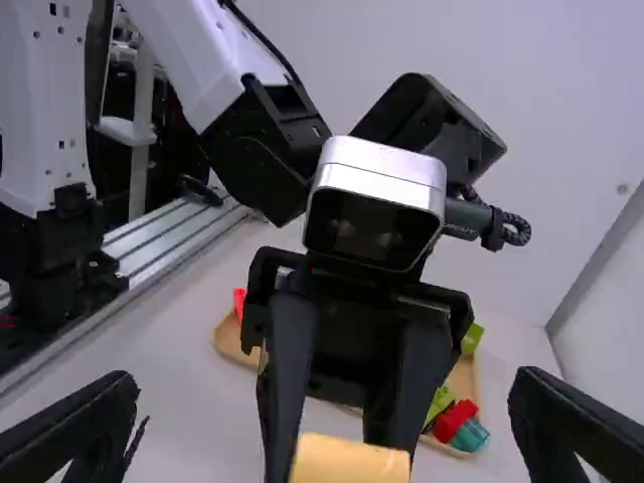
Q1. What's the distance from my viewpoint to the yellow block?
A1. 0.108 meters

Q2. Hey, is the hand aimed at the yellow block to within about 0.05 meters? Return a boolean.
A2. True

